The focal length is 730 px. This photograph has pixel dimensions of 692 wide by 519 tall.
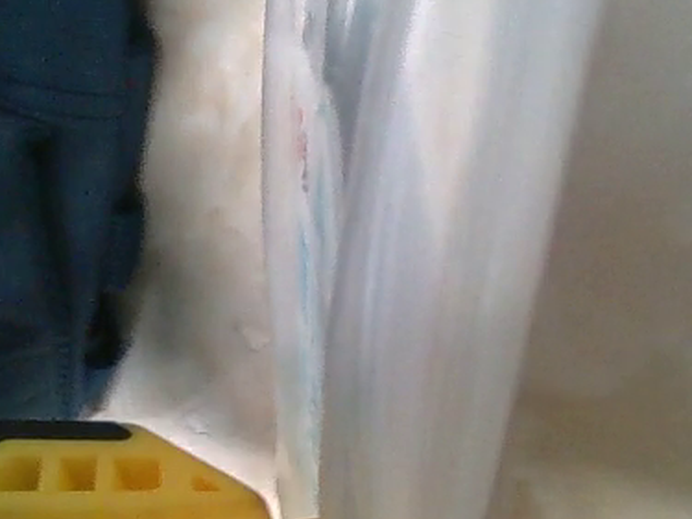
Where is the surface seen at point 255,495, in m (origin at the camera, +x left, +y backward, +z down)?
(0.019, -0.147, 0.049)

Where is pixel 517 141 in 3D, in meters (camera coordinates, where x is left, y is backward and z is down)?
(-0.021, -0.091, -0.015)

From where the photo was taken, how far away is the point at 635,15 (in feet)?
0.28

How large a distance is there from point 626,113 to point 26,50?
125 millimetres

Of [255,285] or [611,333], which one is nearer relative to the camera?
[611,333]

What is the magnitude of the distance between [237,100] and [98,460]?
79 mm

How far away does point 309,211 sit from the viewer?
123 millimetres

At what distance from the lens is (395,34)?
0.308 feet

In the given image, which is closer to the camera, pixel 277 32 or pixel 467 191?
pixel 467 191

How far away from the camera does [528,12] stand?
0.09 metres

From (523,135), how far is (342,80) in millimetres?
31

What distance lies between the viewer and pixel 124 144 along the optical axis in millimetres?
173

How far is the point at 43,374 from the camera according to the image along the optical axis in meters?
0.19

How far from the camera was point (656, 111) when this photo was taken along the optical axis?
8.6 cm

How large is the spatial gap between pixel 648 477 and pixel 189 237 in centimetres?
11.9

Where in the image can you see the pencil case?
(410, 266)

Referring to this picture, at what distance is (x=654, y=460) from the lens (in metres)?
0.10
